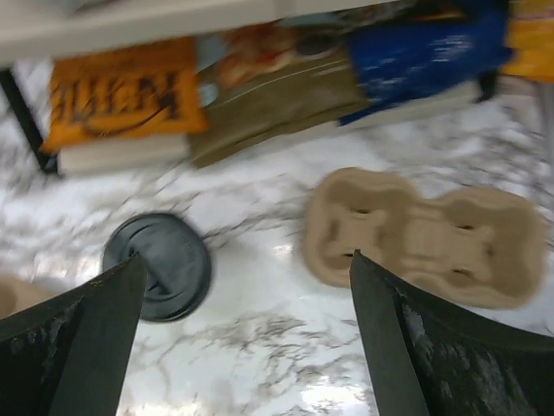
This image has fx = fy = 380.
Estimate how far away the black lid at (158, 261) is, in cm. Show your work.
True span ≈ 8.7 cm
Edges: (127, 220), (194, 308)
Span in the image = √((194 − 127)² + (308 − 220)²) = 111 px
Distance = focal length × true span ÷ span in the image = 380 × 8.7 ÷ 111 = 29.8 cm
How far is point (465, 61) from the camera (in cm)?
37.0
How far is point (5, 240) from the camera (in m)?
0.421
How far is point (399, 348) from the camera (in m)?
0.097
